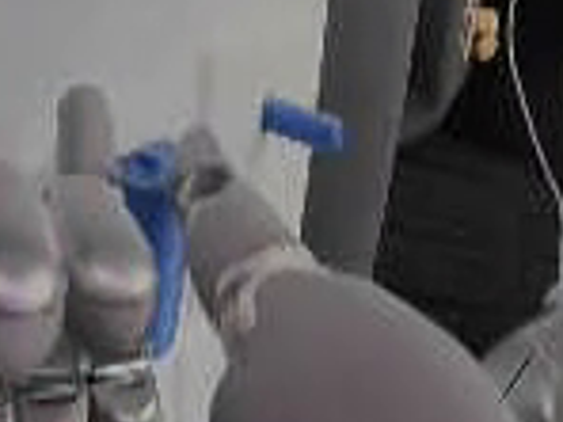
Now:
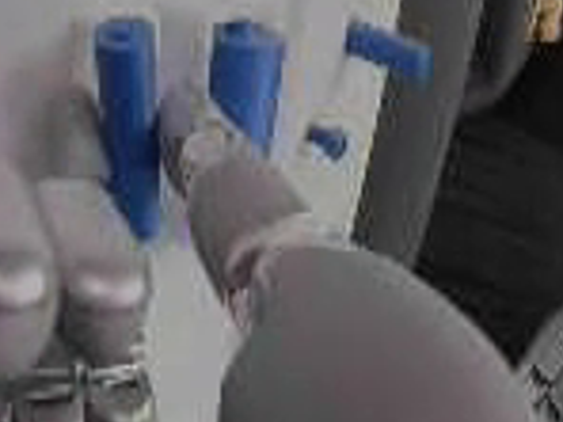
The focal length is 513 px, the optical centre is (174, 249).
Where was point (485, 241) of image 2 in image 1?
[436, 262]
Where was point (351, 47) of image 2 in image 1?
[268, 125]
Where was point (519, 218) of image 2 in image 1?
[468, 234]
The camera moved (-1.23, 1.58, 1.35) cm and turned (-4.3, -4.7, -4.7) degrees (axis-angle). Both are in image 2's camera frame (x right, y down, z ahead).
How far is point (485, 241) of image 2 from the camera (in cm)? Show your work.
Match in image 1: (436, 262)
Lens distortion: too large to triangulate
Depth by eye ≈ 163.8 cm
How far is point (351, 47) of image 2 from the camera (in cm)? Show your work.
Match in image 1: (268, 125)
Lens distortion: too large to triangulate
Depth by eye ≈ 24.6 cm
